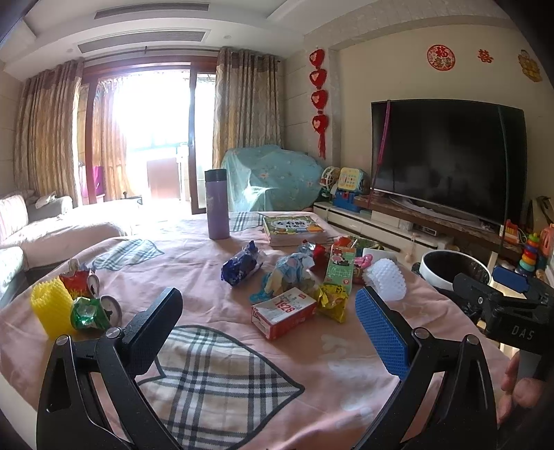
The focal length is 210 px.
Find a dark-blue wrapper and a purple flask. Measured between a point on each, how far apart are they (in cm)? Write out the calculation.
Dark-blue wrapper: pixel (241, 267), depth ≈ 36.2 cm
Purple flask: pixel (217, 204), depth ≈ 55.6 cm
Difference across the image ≈ 15.5 cm
Depth difference = 55.6 − 36.2 = 19.4 cm
Straight-line distance = √(difference across the image² + depth difference²) = √(15.5² + 19.4²) = 24.8 cm
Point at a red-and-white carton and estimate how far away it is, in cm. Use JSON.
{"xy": [284, 312], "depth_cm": 26.0}
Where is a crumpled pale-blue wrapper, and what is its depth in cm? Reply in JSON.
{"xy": [289, 272], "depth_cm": 32.2}
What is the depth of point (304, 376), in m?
0.187
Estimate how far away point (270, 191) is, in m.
1.700
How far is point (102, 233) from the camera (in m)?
1.092
